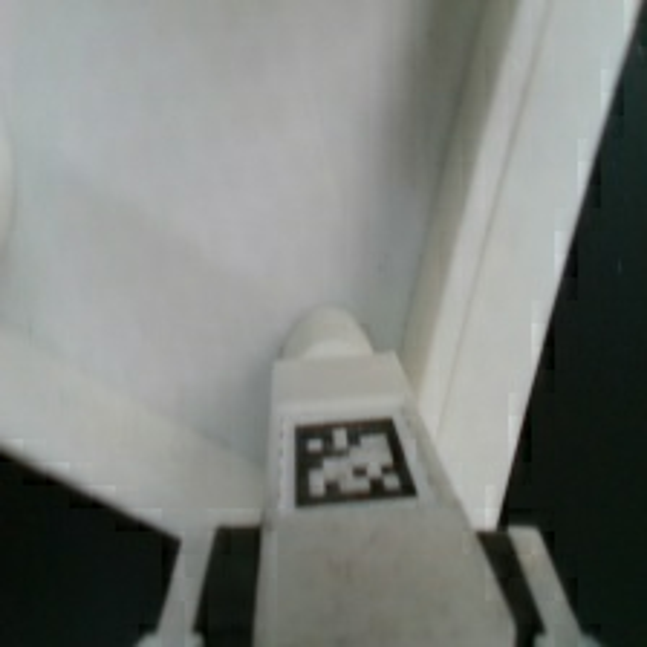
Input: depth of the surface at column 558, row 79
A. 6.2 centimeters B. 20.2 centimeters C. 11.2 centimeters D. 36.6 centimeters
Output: C
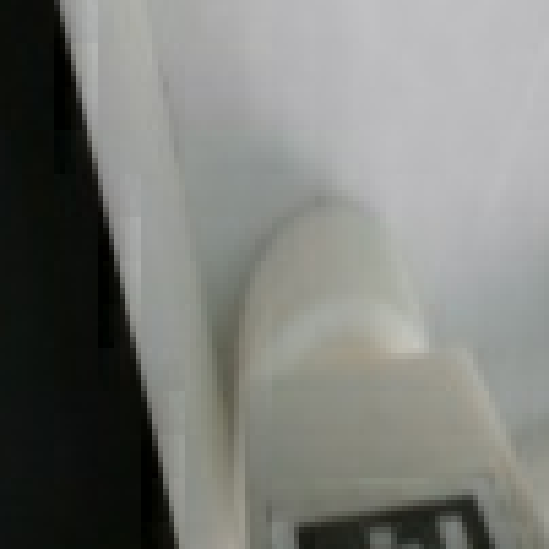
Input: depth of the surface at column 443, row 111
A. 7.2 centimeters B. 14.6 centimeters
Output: B
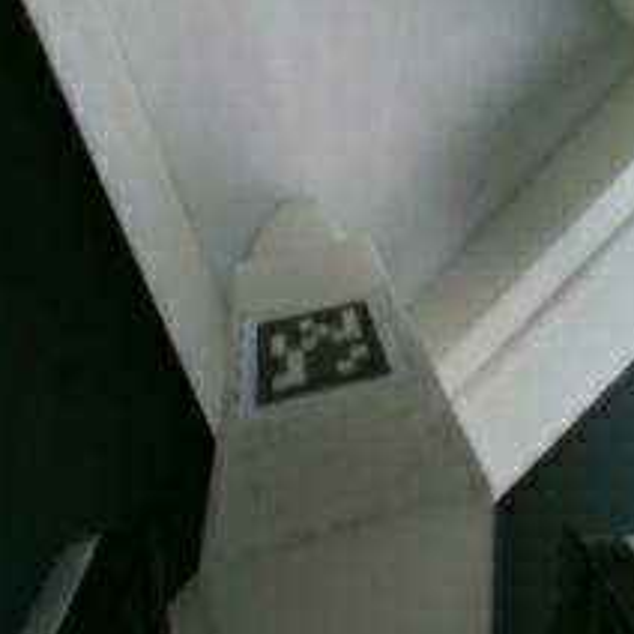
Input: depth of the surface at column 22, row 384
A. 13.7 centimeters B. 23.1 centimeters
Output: A
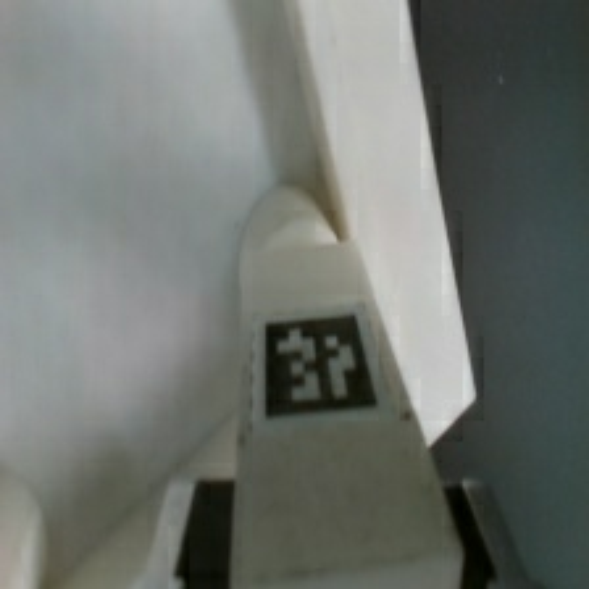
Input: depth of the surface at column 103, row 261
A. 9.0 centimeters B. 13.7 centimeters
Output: B
